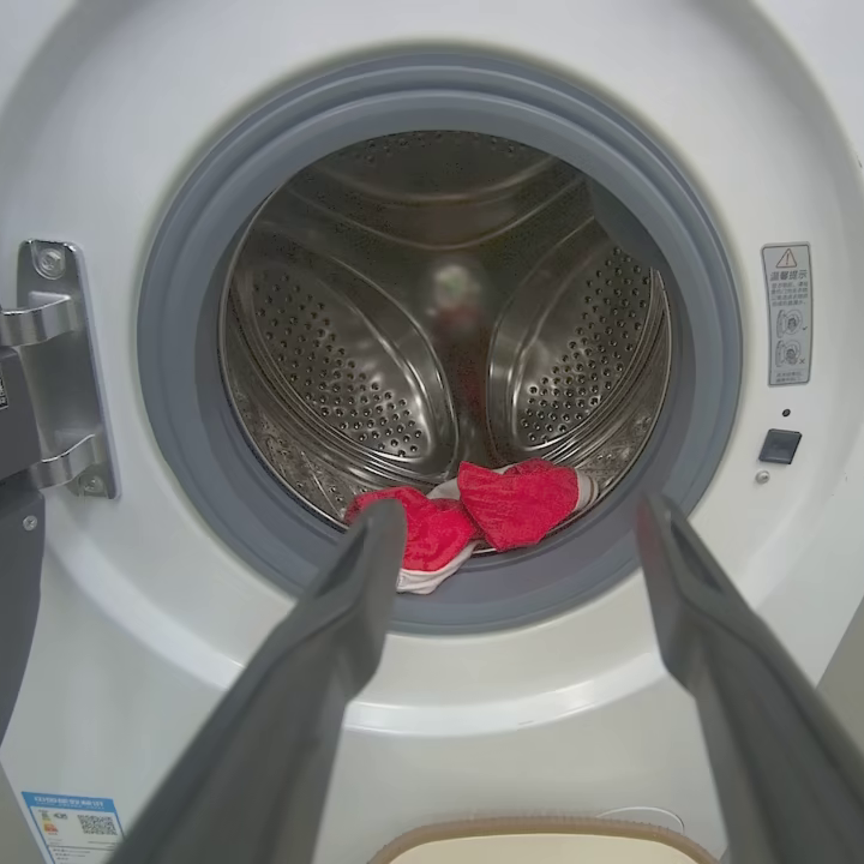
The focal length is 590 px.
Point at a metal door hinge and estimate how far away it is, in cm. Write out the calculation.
Location: (45, 328)
Edges: (30, 240), (67, 484)
Apparent size = √((67 − 30)² + (484 − 240)²) = 247 px
Real size ≈ 12.0 cm
Depth = focal length × real size ÷ apparent size = 590 × 12.0 ÷ 247 = 28.7 cm
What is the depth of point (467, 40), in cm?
25.0
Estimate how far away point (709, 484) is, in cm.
37.1
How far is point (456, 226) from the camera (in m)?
0.596
